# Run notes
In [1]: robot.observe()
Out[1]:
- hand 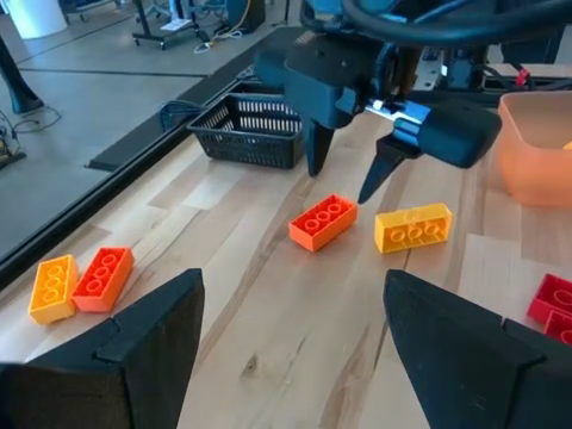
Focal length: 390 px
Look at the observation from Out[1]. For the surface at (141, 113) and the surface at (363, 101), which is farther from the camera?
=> the surface at (141, 113)
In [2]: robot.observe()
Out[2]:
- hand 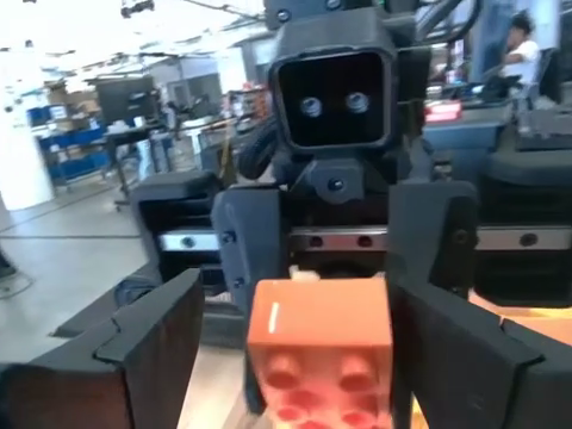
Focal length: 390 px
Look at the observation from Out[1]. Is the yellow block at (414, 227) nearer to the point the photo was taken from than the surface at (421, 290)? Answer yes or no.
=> no
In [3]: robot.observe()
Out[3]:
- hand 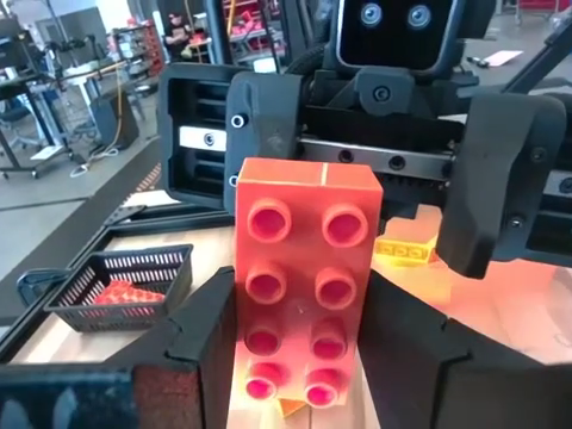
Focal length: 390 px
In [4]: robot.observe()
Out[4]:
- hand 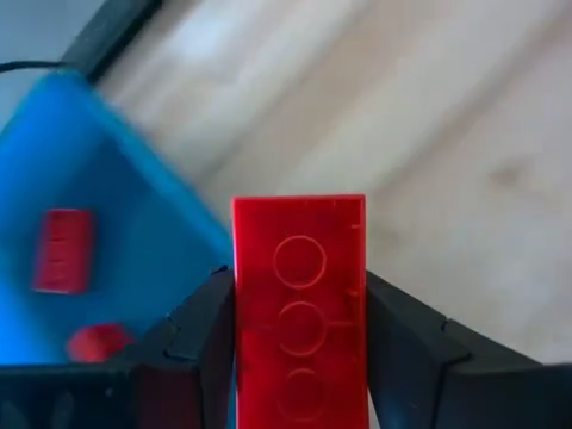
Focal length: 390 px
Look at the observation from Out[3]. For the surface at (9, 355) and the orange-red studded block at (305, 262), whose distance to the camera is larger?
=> the surface at (9, 355)
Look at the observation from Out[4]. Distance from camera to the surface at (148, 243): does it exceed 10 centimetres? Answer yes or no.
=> yes
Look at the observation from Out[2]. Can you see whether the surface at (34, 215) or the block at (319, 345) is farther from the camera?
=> the surface at (34, 215)
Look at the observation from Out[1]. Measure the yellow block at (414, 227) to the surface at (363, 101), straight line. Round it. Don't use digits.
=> sixteen centimetres
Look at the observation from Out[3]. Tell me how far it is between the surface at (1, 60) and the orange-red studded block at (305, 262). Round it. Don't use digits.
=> four hundred sixty-four centimetres
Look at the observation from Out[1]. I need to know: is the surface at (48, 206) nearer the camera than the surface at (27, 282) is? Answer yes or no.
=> no
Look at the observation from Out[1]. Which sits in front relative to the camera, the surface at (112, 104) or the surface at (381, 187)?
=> the surface at (381, 187)
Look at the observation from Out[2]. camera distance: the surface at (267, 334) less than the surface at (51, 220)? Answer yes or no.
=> yes
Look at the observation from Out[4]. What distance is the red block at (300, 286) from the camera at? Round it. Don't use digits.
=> nine centimetres
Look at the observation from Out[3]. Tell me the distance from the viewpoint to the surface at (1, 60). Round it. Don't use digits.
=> three hundred fifty-two centimetres
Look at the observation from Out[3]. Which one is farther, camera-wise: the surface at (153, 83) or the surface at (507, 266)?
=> the surface at (153, 83)
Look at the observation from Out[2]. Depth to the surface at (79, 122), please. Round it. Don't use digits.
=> five hundred nineteen centimetres
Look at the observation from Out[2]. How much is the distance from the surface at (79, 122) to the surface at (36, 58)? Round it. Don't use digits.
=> ninety-one centimetres
